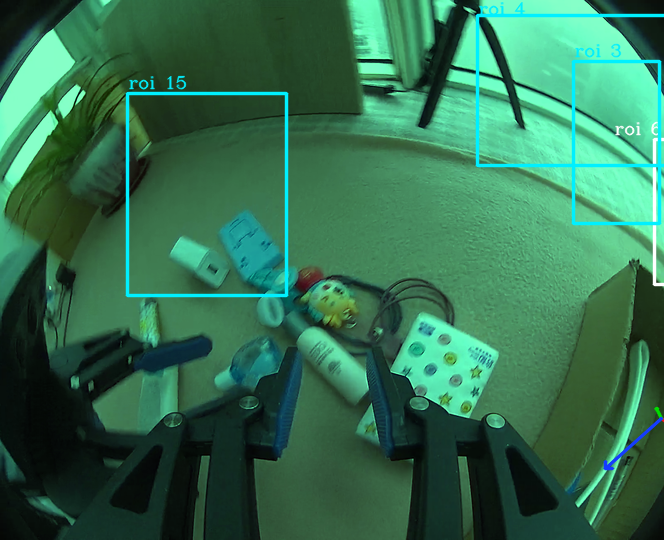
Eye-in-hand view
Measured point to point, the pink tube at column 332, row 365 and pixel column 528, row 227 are 189 millimeters apart.
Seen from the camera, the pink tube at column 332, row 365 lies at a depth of 144 millimeters.
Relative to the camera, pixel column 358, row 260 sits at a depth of 186 millimeters.
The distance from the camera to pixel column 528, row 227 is 162 millimeters.
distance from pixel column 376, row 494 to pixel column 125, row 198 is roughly 563 millimeters
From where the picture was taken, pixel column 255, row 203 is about 235 millimeters away.
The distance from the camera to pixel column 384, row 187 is 206 millimeters.
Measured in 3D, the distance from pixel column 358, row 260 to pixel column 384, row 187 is 74 millimeters.
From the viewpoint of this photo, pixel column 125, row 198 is 343 millimeters away.
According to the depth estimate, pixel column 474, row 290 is 158 millimeters from the camera.
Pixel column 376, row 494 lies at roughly 122 millimeters from the camera.
